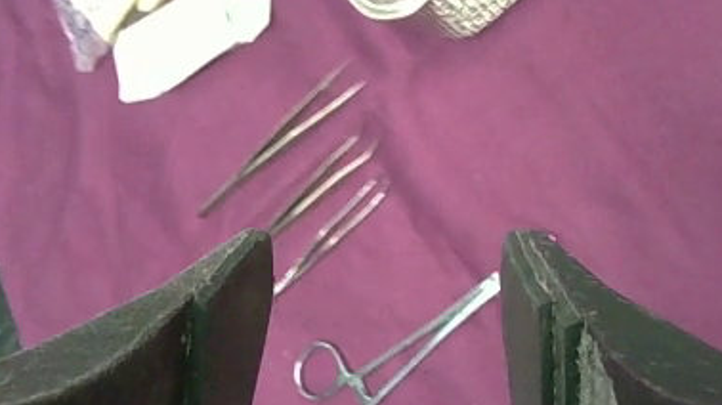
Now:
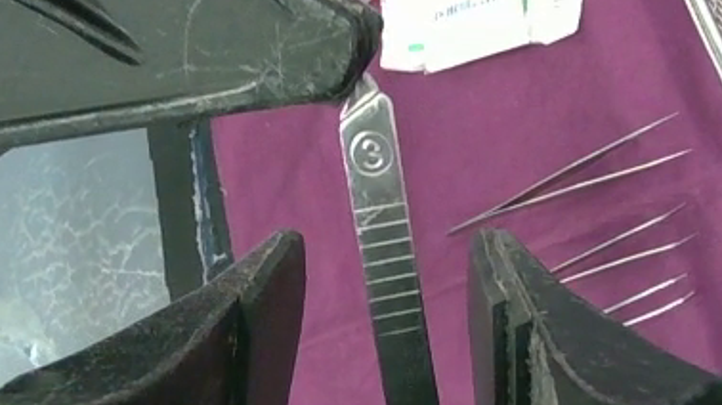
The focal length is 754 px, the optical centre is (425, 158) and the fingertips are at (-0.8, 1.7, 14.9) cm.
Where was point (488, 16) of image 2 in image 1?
[200, 33]
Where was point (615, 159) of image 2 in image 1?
[315, 107]
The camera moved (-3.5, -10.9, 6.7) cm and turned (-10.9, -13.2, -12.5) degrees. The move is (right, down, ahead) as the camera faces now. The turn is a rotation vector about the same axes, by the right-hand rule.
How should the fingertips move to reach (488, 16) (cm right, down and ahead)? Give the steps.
Match in image 1: (200, 33)
Lens distortion: small
Corrected for the turn = (200, 33) rotated by (10.9, 13.2, 12.5) degrees = (420, -142)
Shift in y = -142 - 16 = -158 px
Pixels from centre = -142 - 158 = -300 px
Depth = (focal length * move down - pixels from centre * move ahead) / shift = (754 * (-10.9) - (-300) * 6.7) / (-158) = (-8218.6 - (-2010)) / (-158) = -6208.6 / (-158) = 39.3 cm
Right of the camera = (x - centre x) * depth / focal length = (488 - 425) * 39.3 / 754 = 3.3 cm
Down from the camera = (y - centre y) * depth / focal length = (16 - 158) * 39.3 / 754 = -7.4 cm
Offset = (right, down, depth) - fingertips = (3.3, -7.4, 39.3) - (-0.8, 1.7, 14.9) = (4.1, -9.1, 24.4) cm
Between the fingers? no
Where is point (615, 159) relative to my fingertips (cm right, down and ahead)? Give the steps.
Match in image 1: (315, 107)
Lens distortion: small
Corrected for the turn = (315, 107) rotated by (10.9, 13.2, 12.5) degrees = (518, -44)
Shift in y = -44 - 159 = -203 px
Pixels from centre = -44 - 158 = -202 px
Depth = (focal length * move down - pixels from centre * move ahead) / shift = (754 * (-10.9) - (-202) * 6.7) / (-203) = (-8218.6 - (-1353.4)) / (-203) = -6865.2 / (-203) = 33.8 cm
Right of the camera = (x - centre x) * depth / focal length = (615 - 425) * 33.8 / 754 = 8.5 cm
Down from the camera = (y - centre y) * depth / focal length = (159 - 158) * 33.8 / 754 = 0.0 cm
Offset = (right, down, depth) - fingertips = (8.5, 0.0, 33.8) - (-0.8, 1.7, 14.9) = (9.3, -1.7, 18.9) cm
Between the fingers? no
